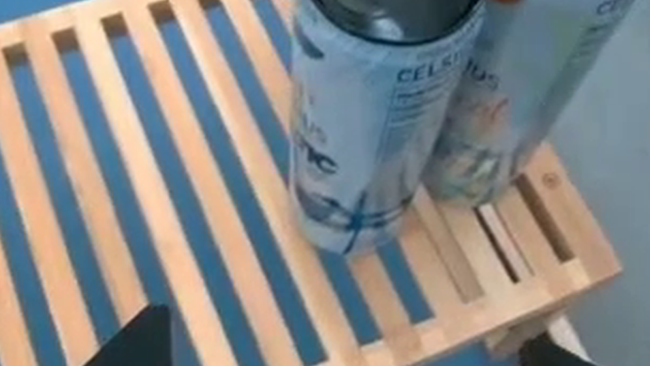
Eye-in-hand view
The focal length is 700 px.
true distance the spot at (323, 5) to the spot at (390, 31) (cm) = 2.0
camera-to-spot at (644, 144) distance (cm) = 156.5
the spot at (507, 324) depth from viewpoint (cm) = 32.1
